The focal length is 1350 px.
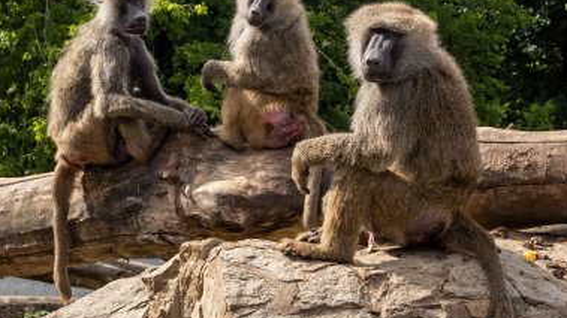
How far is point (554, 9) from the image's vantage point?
70.9 ft

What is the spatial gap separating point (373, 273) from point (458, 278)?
16.3 inches

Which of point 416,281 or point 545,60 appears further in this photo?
point 545,60

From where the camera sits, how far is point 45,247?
27.6 feet

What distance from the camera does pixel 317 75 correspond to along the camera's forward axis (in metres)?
8.29

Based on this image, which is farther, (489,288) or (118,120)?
(118,120)

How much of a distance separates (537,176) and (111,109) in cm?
253

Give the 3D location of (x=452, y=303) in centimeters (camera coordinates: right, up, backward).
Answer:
(80, -69, -646)

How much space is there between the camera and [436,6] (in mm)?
16918

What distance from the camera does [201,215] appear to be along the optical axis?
7.87 meters

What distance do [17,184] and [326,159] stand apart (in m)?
2.77

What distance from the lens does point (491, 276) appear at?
6509mm

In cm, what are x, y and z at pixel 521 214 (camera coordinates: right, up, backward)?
(138, -32, -795)

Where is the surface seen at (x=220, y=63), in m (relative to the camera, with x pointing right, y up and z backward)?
(-0.38, 0.59, -8.24)

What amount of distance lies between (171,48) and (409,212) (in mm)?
13021

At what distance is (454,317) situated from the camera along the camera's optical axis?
6413 millimetres

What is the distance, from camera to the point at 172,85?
58.7 ft

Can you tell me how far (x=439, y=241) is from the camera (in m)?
6.81

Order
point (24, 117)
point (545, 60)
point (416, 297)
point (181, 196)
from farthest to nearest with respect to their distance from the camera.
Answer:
point (545, 60), point (24, 117), point (181, 196), point (416, 297)

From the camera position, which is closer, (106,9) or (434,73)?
(434,73)

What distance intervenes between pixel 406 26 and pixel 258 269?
1.39m

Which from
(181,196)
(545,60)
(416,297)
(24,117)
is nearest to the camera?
(416,297)

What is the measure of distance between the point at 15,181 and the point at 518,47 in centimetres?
1488
